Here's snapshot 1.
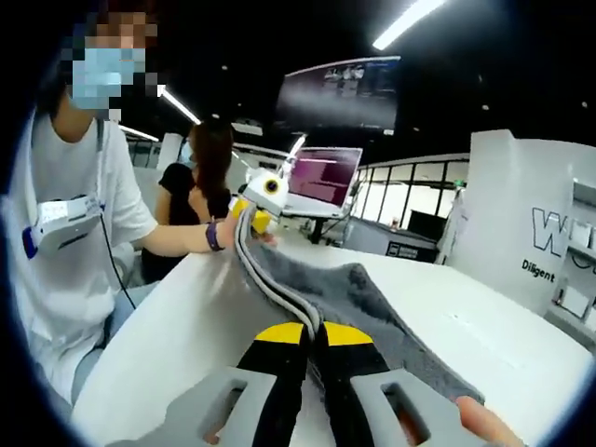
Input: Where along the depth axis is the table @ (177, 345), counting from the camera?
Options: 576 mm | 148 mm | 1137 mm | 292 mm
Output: 148 mm
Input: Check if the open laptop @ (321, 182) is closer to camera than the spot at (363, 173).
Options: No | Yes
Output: Yes
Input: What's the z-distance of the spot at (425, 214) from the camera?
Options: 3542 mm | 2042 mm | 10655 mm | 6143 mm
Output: 3542 mm
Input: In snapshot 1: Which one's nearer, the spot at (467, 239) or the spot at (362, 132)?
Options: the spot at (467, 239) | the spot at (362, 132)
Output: the spot at (362, 132)
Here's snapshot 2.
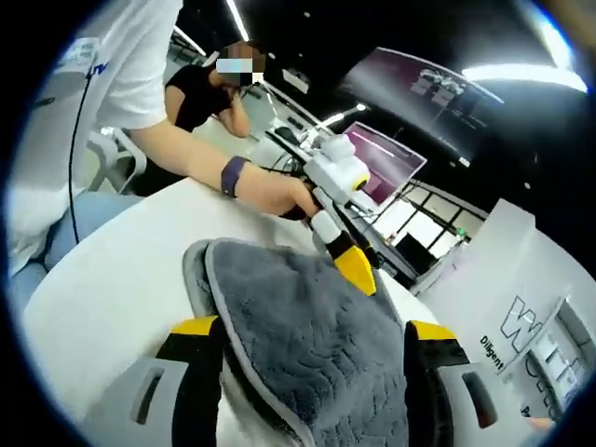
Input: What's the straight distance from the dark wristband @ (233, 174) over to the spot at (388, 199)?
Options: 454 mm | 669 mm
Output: 454 mm
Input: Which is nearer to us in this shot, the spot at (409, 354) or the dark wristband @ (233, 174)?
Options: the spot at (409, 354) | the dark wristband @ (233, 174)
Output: the spot at (409, 354)
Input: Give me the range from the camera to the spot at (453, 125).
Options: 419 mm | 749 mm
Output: 419 mm
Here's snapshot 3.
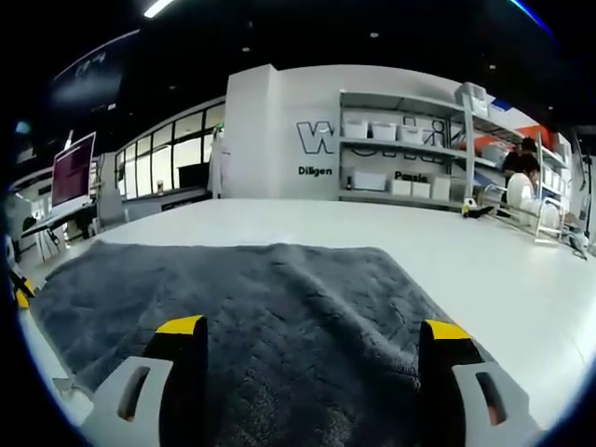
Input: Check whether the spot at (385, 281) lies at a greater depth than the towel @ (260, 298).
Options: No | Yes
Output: Yes
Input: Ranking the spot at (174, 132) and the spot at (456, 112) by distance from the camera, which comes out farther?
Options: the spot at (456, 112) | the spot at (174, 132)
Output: the spot at (174, 132)
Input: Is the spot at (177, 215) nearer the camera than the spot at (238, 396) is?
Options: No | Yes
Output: No
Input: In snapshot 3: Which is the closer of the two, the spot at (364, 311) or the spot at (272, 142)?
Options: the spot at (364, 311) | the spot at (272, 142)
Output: the spot at (364, 311)
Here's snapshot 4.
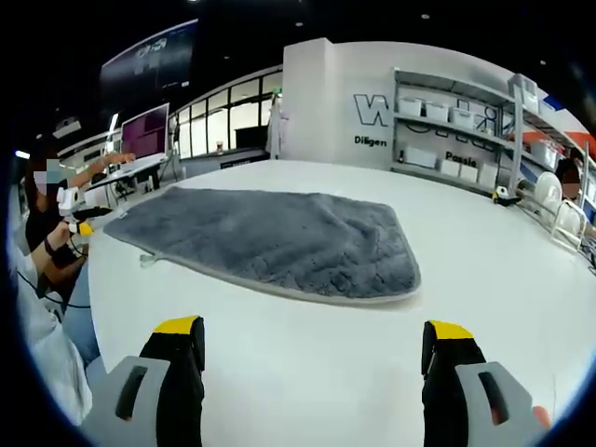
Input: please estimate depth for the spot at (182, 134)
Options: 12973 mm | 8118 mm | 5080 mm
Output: 5080 mm
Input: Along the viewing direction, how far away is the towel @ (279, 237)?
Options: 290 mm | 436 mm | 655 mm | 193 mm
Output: 290 mm
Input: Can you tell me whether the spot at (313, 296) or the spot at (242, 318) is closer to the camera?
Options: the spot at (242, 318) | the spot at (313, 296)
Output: the spot at (242, 318)
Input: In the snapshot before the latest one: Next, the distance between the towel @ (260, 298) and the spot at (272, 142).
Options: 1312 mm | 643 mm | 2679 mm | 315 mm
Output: 2679 mm
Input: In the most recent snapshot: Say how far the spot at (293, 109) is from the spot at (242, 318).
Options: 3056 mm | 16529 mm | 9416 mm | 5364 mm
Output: 3056 mm
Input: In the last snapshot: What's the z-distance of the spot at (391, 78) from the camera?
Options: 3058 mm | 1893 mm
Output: 1893 mm
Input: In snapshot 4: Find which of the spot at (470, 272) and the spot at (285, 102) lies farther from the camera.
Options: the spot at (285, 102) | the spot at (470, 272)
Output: the spot at (285, 102)
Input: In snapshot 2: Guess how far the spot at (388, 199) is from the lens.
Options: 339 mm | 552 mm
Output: 552 mm
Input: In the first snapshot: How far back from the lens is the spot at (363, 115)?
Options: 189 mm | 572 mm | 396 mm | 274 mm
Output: 572 mm
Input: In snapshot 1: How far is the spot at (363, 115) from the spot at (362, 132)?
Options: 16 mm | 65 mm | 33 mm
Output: 65 mm
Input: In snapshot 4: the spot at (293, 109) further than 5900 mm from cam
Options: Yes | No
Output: No
